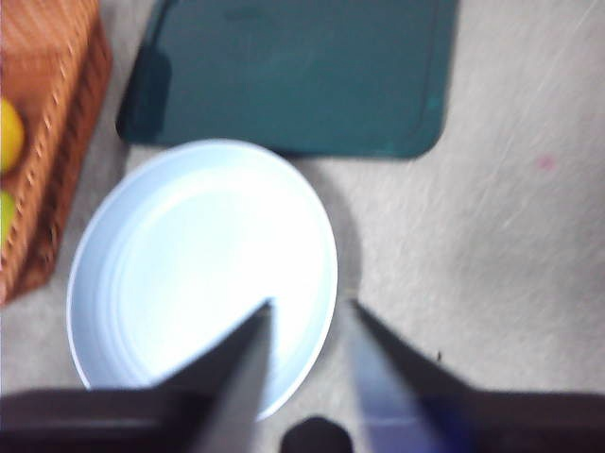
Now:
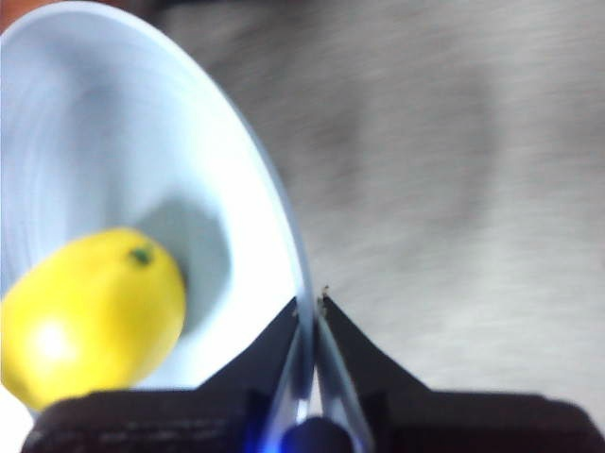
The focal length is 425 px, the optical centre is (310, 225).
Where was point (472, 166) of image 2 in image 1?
[353, 282]
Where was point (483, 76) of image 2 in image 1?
[363, 223]
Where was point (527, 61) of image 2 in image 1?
[390, 218]
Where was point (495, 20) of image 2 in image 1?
[372, 190]
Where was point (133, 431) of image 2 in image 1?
on the gripper
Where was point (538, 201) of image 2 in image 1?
[394, 310]
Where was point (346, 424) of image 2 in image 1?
on the gripper
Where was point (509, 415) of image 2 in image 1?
on the gripper
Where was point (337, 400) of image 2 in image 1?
on the gripper
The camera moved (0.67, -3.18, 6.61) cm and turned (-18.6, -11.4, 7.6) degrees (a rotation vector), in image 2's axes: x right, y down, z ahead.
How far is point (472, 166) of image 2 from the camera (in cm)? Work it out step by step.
In image 1: (353, 282)
Lens distortion: small
Corrected for the turn = (353, 282) rotated by (18.6, 11.4, -7.6) degrees = (441, 130)
Parallax in y = 130 - 166 = -36 px
Pixels from centre = 130 - 225 = -95 px
Depth = (focal length * move down - pixels from centre * move ahead) / parallax = (425 * (-3.18) - (-95) * 6.61) / (-36) = (-1351.5 - (-627.95)) / (-36) = -723.55 / (-36) = 20.1 cm
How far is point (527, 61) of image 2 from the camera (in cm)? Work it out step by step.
In image 1: (390, 218)
Lens distortion: small
Corrected for the turn = (390, 218) rotated by (18.6, 11.4, -7.6) degrees = (480, 50)
Parallax in x = 480 - 527 = -47 px
Pixels from centre = 480 - 310 = 170 px
Depth = (focal length * move right - pixels from centre * move ahead) / parallax = (425 * 0.67 - 170 * 6.61) / (-47) = (284.75 - 1123.7) / (-47) = -838.95 / (-47) = 17.9 cm
